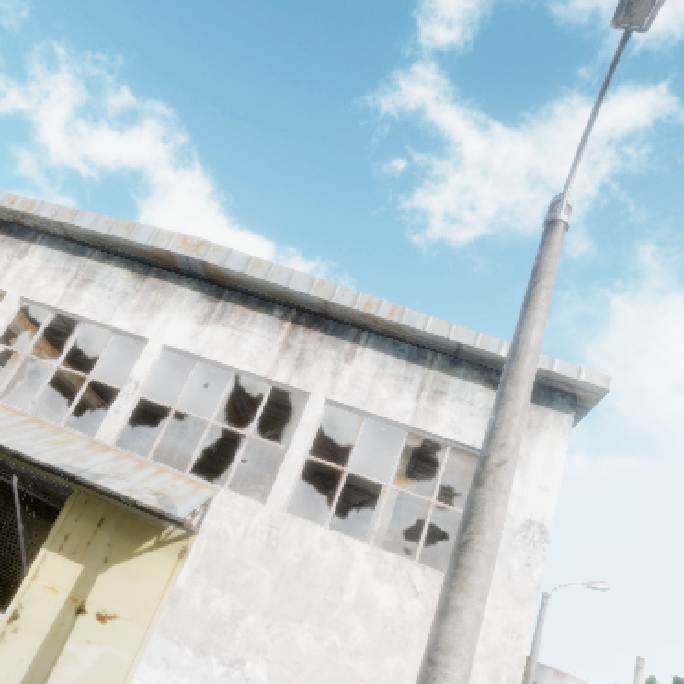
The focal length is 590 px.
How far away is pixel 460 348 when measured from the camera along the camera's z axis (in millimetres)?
13093

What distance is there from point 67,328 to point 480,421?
16.0 metres

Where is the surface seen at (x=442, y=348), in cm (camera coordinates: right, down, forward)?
(220, 17, 1338)

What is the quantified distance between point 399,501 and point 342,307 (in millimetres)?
14522

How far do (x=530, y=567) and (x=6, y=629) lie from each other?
393 inches

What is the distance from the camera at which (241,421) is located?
24.3 m

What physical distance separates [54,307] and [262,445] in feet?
45.9

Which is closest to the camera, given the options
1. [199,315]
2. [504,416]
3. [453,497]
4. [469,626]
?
[469,626]

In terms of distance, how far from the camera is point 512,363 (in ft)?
20.5

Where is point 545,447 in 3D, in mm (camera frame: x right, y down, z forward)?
(4132, 2198, 12437)

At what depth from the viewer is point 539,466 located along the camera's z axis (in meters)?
12.3

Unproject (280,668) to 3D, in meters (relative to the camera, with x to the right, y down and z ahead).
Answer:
(-1.12, 5.88, 10.41)

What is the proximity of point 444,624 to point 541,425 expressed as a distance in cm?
833

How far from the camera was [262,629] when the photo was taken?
10703mm

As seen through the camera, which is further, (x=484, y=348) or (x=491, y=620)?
(x=484, y=348)

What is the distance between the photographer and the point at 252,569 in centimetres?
1121

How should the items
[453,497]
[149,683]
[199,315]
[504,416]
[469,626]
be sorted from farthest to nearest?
[453,497]
[199,315]
[149,683]
[504,416]
[469,626]

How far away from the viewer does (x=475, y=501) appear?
219 inches

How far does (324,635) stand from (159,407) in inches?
711

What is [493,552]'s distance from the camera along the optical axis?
5344mm

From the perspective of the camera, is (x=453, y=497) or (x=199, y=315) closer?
(x=199, y=315)

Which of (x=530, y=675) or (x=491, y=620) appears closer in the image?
(x=491, y=620)

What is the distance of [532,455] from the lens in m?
12.4
